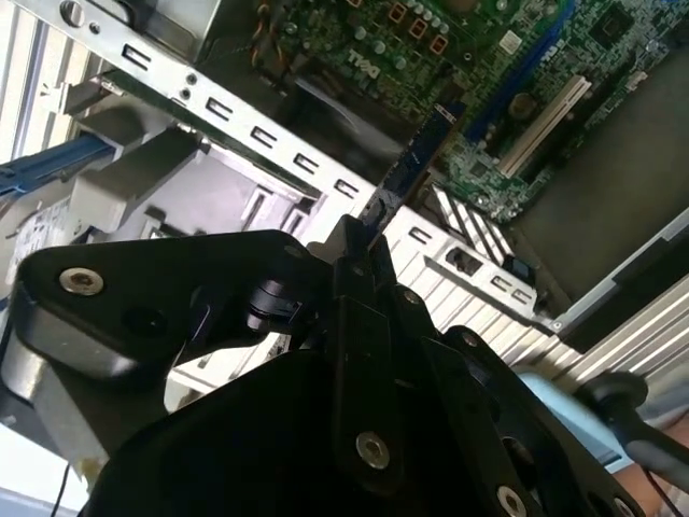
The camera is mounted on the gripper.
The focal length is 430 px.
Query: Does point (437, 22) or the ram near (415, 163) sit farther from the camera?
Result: point (437, 22)
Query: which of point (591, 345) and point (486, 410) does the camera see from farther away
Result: point (591, 345)
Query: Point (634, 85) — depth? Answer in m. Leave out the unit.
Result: 0.32
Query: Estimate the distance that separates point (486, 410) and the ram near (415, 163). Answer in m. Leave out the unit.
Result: 0.08
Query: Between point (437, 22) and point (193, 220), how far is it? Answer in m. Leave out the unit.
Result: 0.26
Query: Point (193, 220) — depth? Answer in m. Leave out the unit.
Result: 0.39
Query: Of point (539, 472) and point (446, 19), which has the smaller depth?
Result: point (539, 472)
